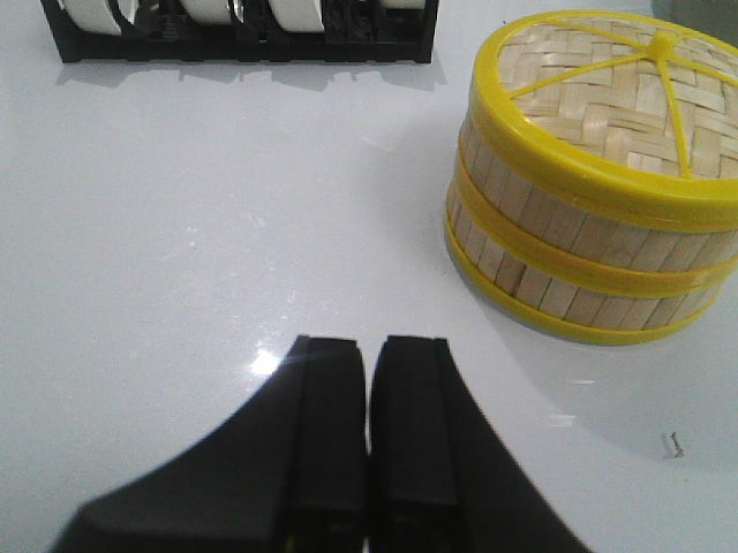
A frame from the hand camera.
Relative to the camera, the point at column 510, row 130 sits at a depth of 0.33 m.
The scene depth at the point at column 430, row 196 is 0.49 m.
Comparing the point at column 567, row 72 with the point at column 54, row 113, the object at greater depth is the point at column 54, row 113.
From the lens, the point at column 291, row 75 is about 0.61 m away.
The z-distance from the camera to the point at column 384, row 436 is 0.08 m.
The z-distance from the camera to the point at column 316, row 373 is 0.10 m.
